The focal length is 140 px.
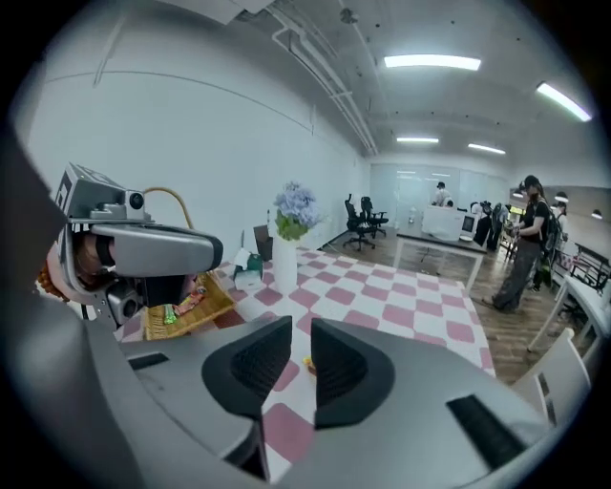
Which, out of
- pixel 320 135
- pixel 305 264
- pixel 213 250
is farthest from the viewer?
pixel 320 135

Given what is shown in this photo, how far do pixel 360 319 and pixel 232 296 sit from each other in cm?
37.9

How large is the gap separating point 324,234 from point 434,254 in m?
2.27

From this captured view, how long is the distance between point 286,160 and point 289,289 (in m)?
1.68

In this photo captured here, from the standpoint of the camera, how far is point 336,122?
2.45 meters

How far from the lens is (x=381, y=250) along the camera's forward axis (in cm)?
252.5

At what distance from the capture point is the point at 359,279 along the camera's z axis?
1.623 feet

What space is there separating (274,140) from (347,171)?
2.35m

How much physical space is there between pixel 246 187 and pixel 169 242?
4.575ft

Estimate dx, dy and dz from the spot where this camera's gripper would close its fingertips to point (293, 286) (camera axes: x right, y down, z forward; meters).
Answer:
(-0.023, 0.076, 0.320)

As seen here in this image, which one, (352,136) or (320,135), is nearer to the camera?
(320,135)

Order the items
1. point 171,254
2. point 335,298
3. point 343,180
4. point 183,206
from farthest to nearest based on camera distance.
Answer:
point 343,180, point 335,298, point 183,206, point 171,254

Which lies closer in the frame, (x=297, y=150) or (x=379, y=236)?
(x=297, y=150)

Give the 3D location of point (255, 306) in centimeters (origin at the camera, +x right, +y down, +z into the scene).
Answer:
(-13.6, 17.7, 37.7)

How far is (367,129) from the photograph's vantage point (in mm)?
2532

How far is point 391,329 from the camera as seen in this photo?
27.3 centimetres

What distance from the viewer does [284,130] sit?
4.818 feet

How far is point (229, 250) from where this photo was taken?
1242mm

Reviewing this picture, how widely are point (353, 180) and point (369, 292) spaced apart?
3.94 meters

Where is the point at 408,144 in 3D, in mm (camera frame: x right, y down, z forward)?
(3282, -3107, 3352)

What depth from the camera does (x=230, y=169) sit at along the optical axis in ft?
3.61

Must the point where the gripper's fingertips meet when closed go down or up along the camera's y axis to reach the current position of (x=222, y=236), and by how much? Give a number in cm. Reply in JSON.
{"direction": "up", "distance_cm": 11.9}

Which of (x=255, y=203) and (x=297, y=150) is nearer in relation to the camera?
(x=255, y=203)

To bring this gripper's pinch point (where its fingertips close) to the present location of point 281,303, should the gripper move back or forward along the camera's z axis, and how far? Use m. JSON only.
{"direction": "forward", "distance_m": 0.285}

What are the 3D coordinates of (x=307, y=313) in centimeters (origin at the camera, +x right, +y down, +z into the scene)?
(1.2, 18.2, 35.0)

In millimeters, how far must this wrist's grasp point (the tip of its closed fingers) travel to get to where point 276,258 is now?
293

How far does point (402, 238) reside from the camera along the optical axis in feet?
3.45
